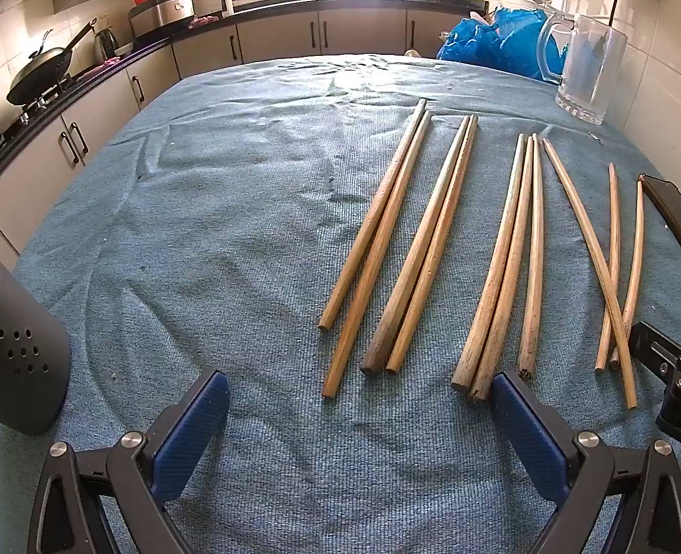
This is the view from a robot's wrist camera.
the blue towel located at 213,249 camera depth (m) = 0.158
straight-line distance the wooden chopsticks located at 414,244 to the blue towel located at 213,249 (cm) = 10.6
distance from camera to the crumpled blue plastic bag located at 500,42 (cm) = 45.3
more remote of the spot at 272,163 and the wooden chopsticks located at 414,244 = spot at 272,163
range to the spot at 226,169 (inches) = 8.1
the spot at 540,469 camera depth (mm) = 61
